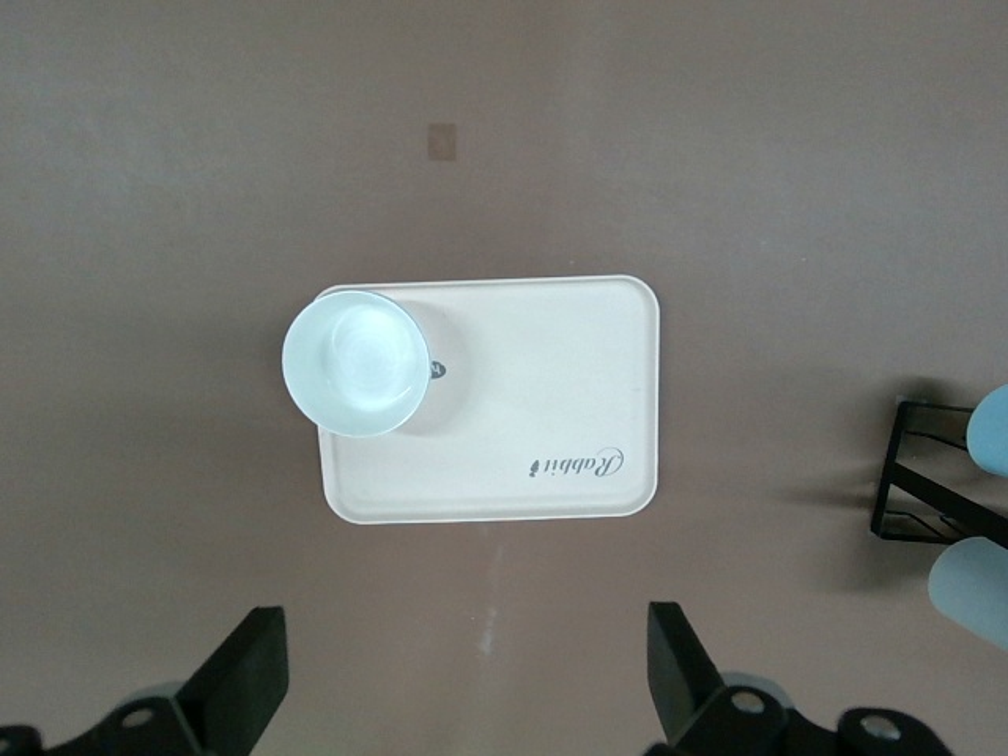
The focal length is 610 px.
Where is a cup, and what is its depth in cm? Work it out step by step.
Location: (355, 347)
Opposite edges: (303, 310), (409, 416)
Size in pixels = √((409 - 303)² + (416 - 310)²) = 150 px
Physical size ≈ 12.1 cm
Distance = focal length × physical size / size in pixels = 610 × 12.1 / 150 = 49.2 cm
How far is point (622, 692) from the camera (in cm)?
61.1
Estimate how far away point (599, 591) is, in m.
0.591
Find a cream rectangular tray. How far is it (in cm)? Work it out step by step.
Location: (537, 424)
Opposite edges: (485, 280), (493, 519)
Size in pixels = √((493 - 485)² + (519 - 280)²) = 239 px
Physical size ≈ 22.1 cm
Distance = focal length × physical size / size in pixels = 610 × 22.1 / 239 = 56.4 cm
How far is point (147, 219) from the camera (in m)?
0.527
